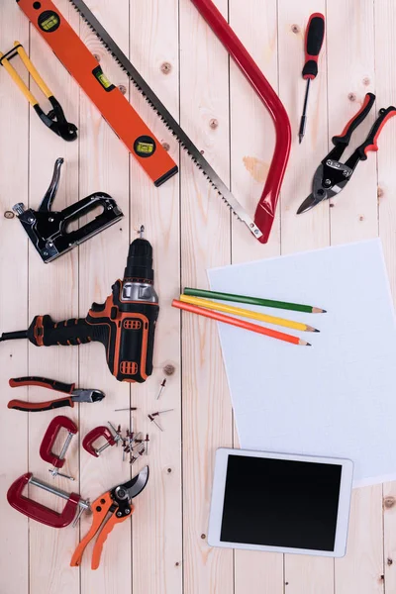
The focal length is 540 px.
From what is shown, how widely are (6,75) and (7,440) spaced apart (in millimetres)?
794

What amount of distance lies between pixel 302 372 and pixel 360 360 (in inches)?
5.0

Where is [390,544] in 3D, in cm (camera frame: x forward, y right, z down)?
(115, 41, 53)

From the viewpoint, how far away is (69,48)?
3.76 ft

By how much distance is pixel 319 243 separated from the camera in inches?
45.8

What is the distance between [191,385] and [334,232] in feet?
1.48

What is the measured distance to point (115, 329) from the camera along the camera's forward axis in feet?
3.51

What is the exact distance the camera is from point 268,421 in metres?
1.14

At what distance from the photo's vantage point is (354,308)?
1.15 meters

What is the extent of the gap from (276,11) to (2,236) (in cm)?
78

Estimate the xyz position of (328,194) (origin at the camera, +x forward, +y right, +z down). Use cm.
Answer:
(114, 28, -22)

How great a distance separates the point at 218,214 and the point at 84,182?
298mm

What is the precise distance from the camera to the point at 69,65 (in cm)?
115

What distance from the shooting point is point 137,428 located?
1.15 meters

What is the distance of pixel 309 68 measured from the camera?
3.73 ft

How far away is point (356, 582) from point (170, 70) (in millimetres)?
1172

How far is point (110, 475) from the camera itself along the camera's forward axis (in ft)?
3.76

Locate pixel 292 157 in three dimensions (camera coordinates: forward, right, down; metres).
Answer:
(1.16, 0.20, -0.30)
